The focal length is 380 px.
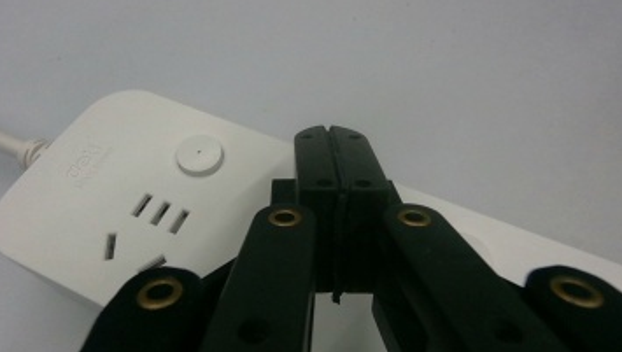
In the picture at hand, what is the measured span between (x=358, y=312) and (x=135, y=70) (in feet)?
0.525

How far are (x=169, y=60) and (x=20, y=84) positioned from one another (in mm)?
69

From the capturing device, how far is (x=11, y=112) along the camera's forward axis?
0.543 ft

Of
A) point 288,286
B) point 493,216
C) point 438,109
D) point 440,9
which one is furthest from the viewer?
point 440,9

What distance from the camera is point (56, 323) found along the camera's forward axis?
0.121 metres

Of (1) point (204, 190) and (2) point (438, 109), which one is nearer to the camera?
(1) point (204, 190)

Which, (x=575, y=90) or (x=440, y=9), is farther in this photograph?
(x=440, y=9)

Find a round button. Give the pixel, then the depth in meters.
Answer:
(198, 154), 0.119 meters

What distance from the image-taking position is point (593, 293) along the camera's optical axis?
61 mm

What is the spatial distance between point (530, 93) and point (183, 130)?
0.165m

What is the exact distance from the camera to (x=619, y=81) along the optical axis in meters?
0.197

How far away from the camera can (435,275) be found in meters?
0.062

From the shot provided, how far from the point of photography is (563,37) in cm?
21.4

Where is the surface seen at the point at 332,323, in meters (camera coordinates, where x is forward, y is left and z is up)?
(0.085, -0.005, -0.033)

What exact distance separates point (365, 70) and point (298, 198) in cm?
12.4

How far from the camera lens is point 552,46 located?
0.688 ft

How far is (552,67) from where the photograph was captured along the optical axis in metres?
0.200

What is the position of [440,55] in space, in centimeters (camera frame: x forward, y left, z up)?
(20.1, -6.8, 6.3)
